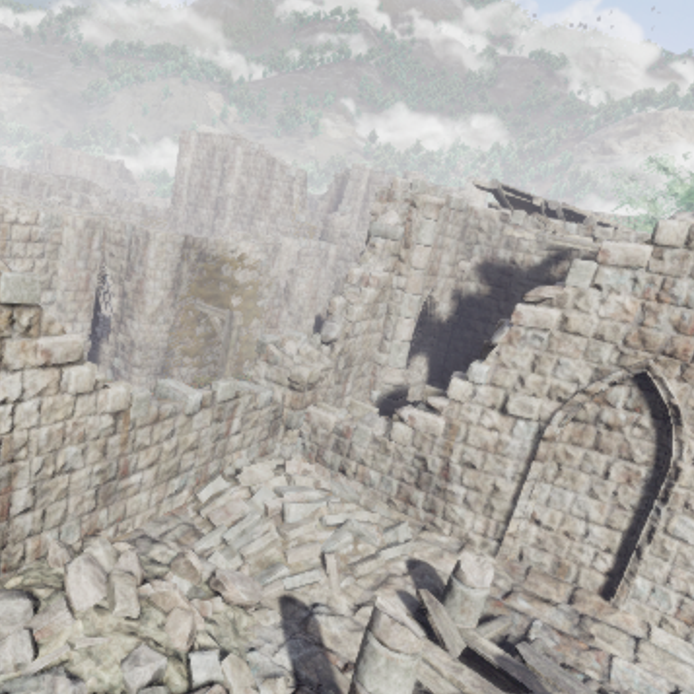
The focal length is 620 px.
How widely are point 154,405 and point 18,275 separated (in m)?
3.76

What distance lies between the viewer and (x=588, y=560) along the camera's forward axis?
1191cm

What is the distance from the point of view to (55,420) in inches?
310

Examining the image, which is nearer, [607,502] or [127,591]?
[127,591]

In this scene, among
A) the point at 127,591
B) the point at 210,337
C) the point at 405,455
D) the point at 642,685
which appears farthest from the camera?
the point at 210,337

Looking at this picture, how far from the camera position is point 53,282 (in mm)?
17939

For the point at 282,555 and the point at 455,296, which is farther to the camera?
the point at 455,296

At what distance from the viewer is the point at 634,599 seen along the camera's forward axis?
11.4 m

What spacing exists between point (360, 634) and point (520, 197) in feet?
57.9

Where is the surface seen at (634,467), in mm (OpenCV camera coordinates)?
(4814, 2086, 11566)

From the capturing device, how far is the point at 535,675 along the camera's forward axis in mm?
8859

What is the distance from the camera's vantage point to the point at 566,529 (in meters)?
12.0

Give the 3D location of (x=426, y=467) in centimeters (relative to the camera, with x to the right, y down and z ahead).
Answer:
(151, 244, 1289)

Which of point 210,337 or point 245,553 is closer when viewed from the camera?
point 245,553

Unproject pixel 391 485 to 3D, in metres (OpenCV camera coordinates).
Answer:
(0.85, 2.90, 13.29)

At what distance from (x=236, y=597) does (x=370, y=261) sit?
10.1 meters

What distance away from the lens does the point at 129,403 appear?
9.17 meters

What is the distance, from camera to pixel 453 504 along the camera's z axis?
12693mm

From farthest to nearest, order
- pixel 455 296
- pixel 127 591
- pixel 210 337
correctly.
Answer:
pixel 210 337 > pixel 455 296 > pixel 127 591

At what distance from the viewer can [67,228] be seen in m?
17.7

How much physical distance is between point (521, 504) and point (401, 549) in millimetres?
2459

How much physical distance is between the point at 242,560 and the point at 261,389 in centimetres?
391

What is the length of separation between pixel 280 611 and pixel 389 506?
15.2 feet
